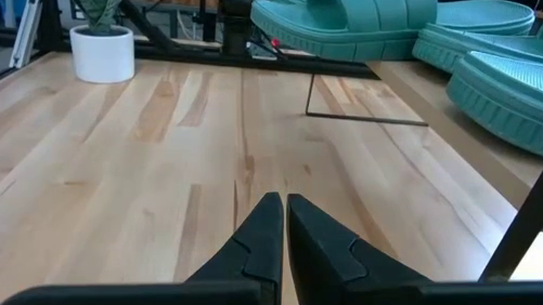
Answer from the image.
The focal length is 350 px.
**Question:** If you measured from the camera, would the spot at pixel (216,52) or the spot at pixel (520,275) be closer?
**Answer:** the spot at pixel (520,275)

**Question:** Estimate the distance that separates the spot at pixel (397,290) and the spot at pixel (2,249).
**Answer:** 319 mm

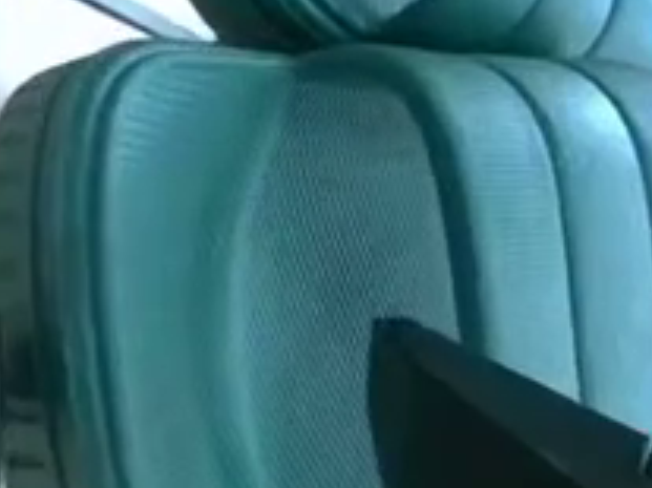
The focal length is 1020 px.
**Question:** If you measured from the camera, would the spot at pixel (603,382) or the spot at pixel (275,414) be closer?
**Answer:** the spot at pixel (275,414)

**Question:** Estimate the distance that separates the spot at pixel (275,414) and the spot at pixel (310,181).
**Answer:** 34 mm

